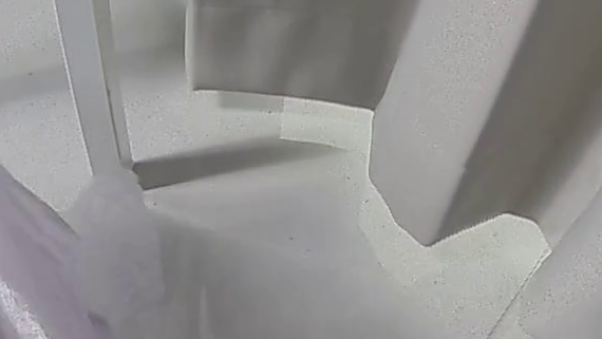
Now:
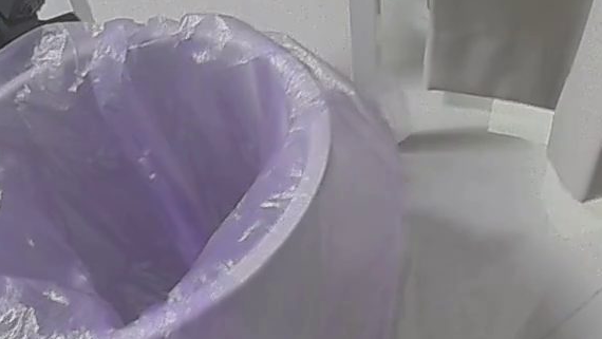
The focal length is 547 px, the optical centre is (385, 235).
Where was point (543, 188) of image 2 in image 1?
[365, 218]
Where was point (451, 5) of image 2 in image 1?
out of view
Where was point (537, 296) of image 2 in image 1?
out of view
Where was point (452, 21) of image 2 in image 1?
out of view
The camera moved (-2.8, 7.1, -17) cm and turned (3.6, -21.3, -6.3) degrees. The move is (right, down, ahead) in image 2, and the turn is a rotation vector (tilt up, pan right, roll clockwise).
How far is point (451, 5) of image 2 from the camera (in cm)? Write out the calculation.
Match in image 1: out of view, so can't triangulate
Depth by eye ≈ 53.8 cm
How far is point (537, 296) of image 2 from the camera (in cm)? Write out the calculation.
Match in image 1: out of view, so can't triangulate
Depth by eye ≈ 47.2 cm
